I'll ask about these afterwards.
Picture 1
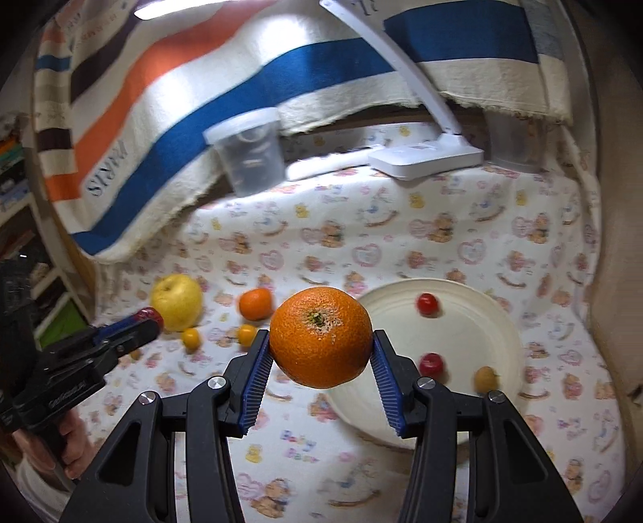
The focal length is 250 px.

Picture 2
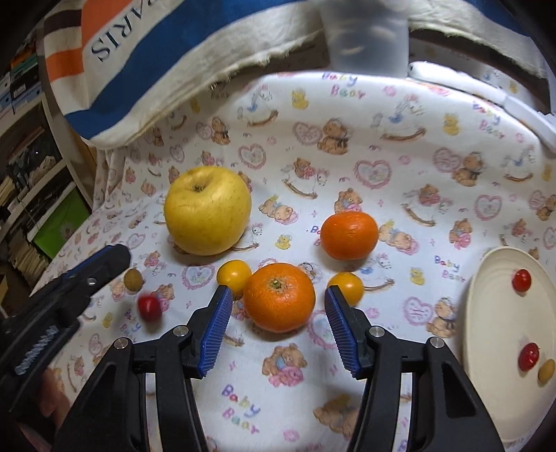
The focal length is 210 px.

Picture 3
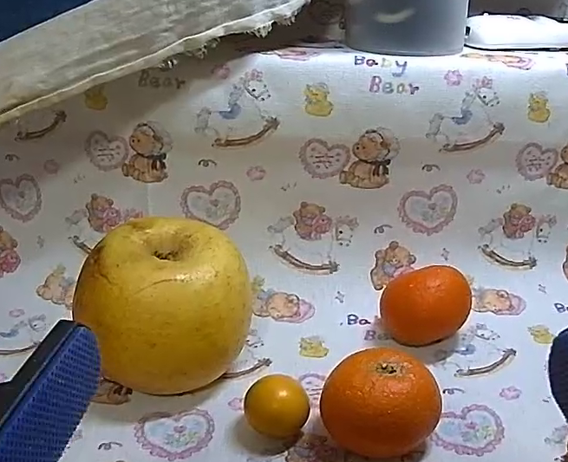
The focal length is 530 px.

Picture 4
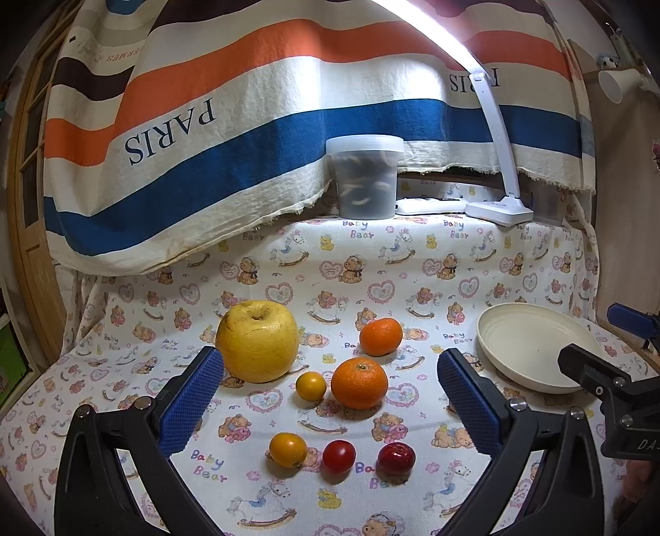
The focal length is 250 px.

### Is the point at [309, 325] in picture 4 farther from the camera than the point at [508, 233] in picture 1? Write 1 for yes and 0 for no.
1

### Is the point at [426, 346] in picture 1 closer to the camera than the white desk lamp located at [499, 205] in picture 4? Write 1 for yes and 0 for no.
1

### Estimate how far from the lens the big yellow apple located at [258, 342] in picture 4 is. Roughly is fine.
about 218 millimetres

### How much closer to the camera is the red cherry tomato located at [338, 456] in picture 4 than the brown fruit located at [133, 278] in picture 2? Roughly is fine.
37 millimetres

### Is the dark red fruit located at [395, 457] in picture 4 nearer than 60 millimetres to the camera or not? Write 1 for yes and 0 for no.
0

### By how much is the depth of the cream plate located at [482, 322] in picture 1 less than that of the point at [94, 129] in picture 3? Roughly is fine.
88 millimetres

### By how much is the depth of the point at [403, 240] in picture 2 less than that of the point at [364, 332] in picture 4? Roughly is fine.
88 millimetres

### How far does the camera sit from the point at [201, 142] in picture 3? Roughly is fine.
about 304 millimetres

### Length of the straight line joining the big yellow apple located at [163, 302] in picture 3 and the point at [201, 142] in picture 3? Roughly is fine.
about 116 millimetres

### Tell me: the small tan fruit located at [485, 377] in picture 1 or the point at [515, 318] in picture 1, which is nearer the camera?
the small tan fruit located at [485, 377] in picture 1

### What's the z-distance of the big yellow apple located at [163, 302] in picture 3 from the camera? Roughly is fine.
about 222 millimetres

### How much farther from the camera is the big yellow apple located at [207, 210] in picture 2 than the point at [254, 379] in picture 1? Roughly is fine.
81 millimetres

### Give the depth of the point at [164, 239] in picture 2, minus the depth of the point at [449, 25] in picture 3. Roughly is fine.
-52 millimetres

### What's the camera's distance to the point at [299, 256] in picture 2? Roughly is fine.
about 196 millimetres

